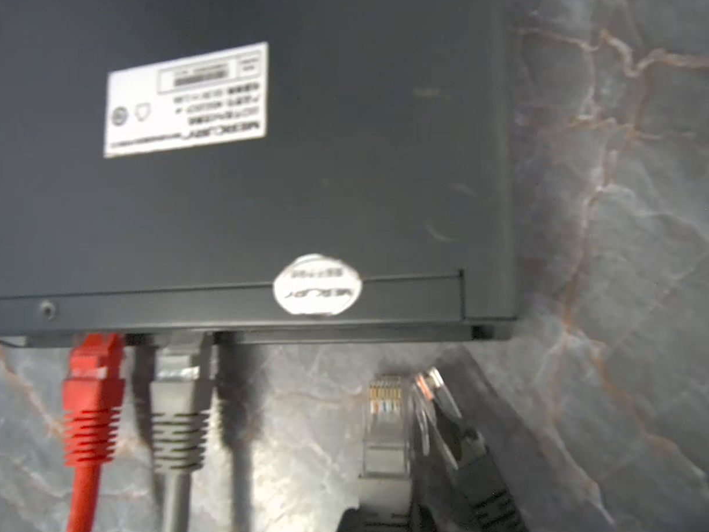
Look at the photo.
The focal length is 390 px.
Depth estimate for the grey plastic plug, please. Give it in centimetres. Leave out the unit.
9.6

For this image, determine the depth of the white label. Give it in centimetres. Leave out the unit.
9.7

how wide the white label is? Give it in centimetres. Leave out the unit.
2.2

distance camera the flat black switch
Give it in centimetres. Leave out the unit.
8.6

